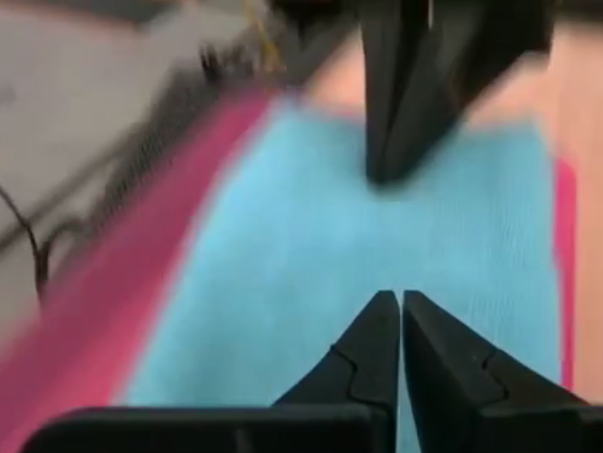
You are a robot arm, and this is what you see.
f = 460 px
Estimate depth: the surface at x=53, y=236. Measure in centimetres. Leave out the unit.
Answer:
112.4
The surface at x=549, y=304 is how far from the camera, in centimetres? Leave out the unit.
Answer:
11.4
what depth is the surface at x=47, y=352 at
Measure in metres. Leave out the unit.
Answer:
0.222
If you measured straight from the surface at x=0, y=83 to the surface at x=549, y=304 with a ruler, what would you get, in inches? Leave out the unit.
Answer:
103.0
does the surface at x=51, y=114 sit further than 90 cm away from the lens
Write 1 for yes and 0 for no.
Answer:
1
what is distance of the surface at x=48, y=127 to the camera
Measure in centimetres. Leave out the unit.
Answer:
195.2
